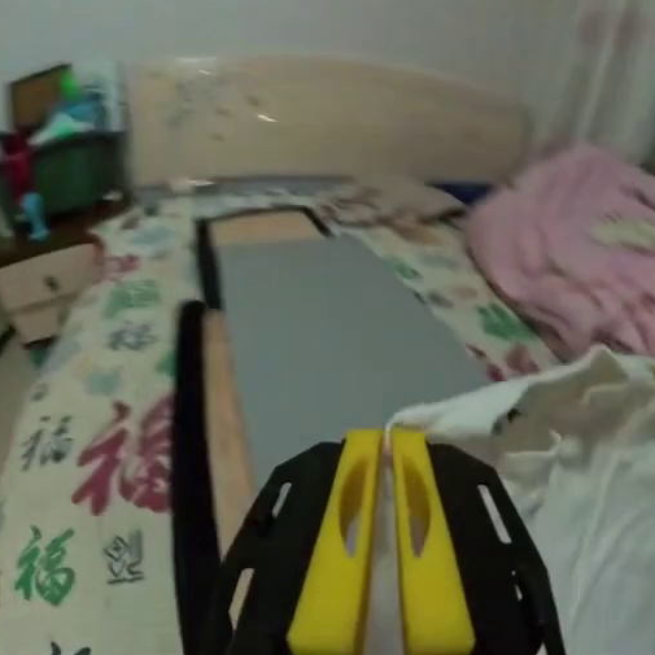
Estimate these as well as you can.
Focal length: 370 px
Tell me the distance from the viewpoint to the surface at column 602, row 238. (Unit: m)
0.988 meters
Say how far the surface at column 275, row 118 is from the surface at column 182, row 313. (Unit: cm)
149.5 centimeters
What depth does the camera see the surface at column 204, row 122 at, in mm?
1866 millimeters
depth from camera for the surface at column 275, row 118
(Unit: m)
1.928 meters
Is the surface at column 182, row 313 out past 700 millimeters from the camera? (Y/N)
Y
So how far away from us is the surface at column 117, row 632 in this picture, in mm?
335 millimeters
